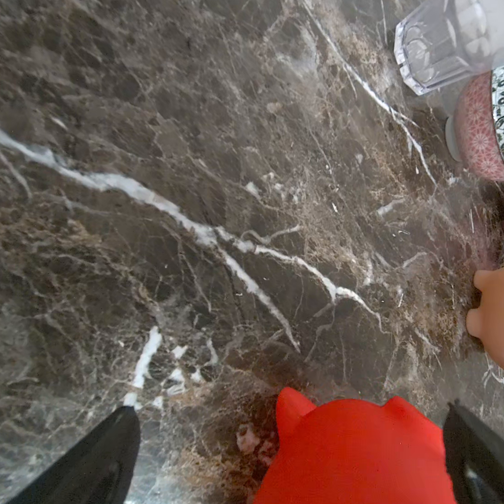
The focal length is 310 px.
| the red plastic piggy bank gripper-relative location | 2.8 cm right; 4.0 cm down; 1.2 cm forward |
